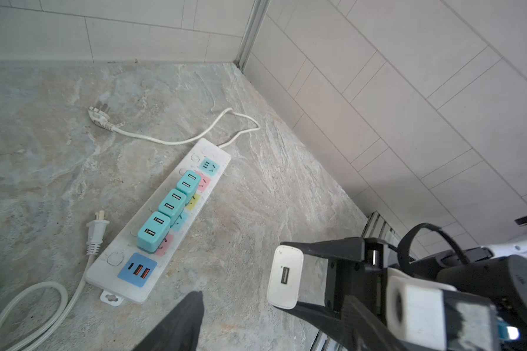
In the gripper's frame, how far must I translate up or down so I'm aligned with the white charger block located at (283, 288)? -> 6.3 cm down
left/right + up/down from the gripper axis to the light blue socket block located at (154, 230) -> 16.0 cm to the left; 8.1 cm down
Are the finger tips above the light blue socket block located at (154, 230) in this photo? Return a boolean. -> false
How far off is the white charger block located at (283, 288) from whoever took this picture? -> 17.0 cm
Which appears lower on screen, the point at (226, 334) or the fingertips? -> the point at (226, 334)
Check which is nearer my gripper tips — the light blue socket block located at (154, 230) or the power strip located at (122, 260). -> the light blue socket block
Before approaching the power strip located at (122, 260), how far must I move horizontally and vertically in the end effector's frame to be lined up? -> 20.5 cm to the left; 11.7 cm down
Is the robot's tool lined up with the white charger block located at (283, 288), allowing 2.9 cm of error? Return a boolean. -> false
